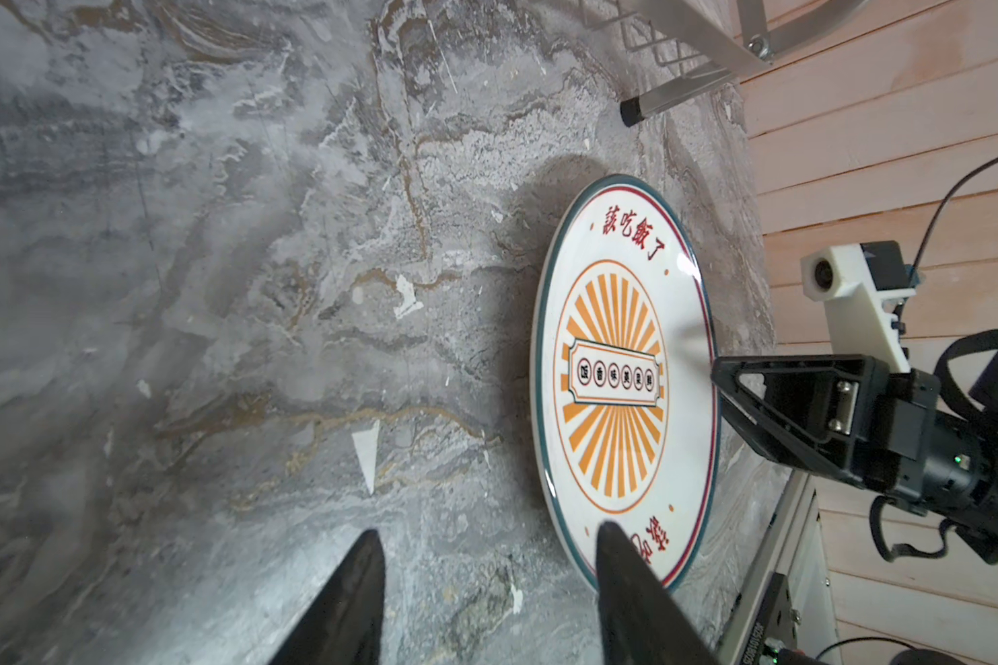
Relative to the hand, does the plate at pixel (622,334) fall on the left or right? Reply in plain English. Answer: The lateral correction needed for the plate at pixel (622,334) is to the right.
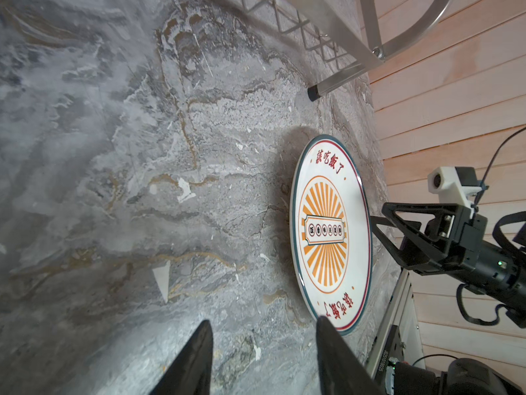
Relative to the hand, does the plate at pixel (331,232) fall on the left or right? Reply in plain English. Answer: The lateral correction needed for the plate at pixel (331,232) is to the right.
